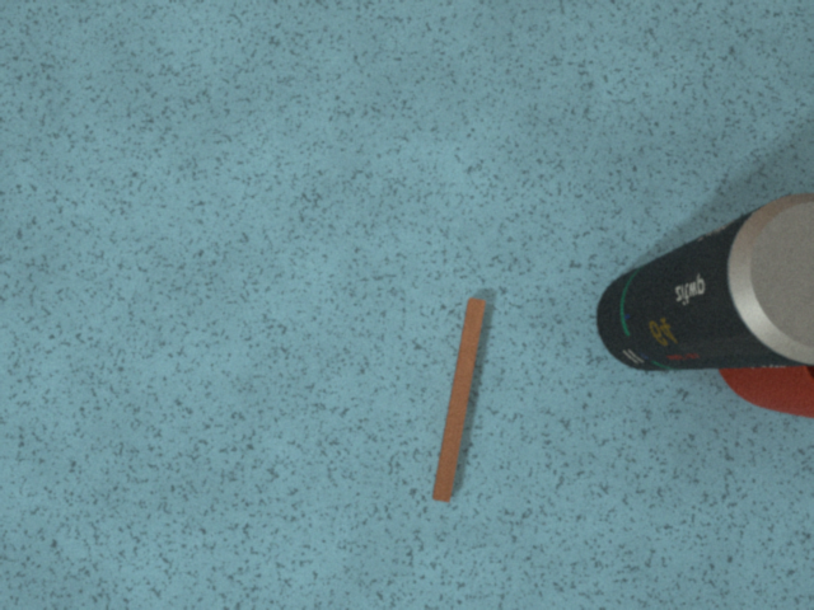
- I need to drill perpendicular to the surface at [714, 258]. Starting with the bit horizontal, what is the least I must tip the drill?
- 0°
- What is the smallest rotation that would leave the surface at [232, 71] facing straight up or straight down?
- 0°
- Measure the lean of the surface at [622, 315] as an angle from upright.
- 0°
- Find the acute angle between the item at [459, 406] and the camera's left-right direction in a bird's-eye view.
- 79°
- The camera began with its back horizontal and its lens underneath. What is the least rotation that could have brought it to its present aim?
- 7°
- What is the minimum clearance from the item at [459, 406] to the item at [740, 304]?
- 5.8 cm
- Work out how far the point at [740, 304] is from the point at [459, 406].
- 14.7 cm
